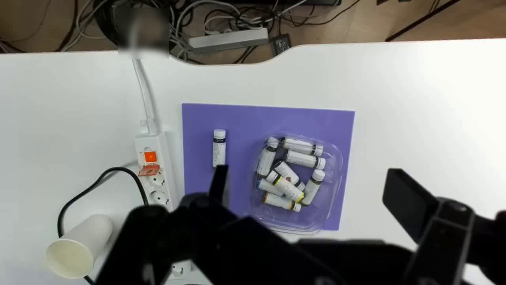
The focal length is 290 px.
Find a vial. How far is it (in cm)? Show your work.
Position in the image: (318, 174)
Opposite edges: (303, 204), (320, 170)
Apparent span = sqrt((320 - 303)^2 + (204 - 170)^2) = 38 px
Physical span ≈ 7.8 cm
Depth = focal length * physical span / apparent span = 290 * 7.8 / 38 = 59.5 cm
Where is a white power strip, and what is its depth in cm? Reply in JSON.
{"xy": [151, 145], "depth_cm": 53.2}
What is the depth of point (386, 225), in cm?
61.3
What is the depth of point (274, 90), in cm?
53.6
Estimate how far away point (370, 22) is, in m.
1.340
